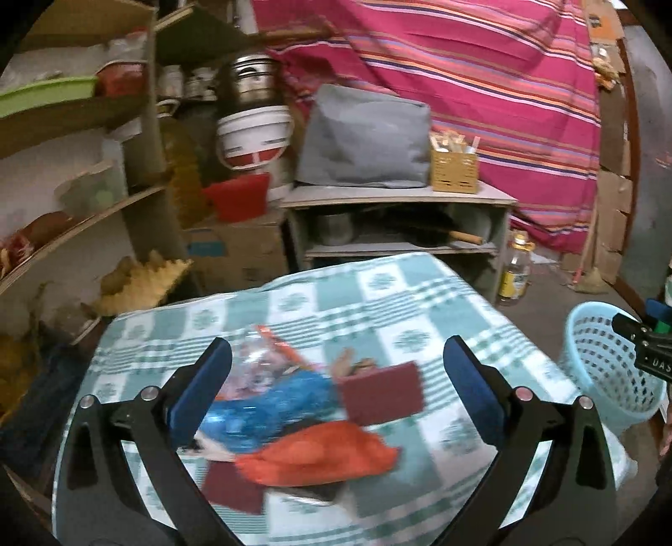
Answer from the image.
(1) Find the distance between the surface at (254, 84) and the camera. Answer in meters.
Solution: The estimated depth of the surface at (254, 84) from the camera is 0.724 m.
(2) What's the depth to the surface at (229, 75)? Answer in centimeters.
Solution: Looking through the camera, the surface at (229, 75) is about 69.4 cm away.
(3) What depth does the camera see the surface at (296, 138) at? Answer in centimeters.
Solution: The estimated depth of the surface at (296, 138) from the camera is 95.9 cm.
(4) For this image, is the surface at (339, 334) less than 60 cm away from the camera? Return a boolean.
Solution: True
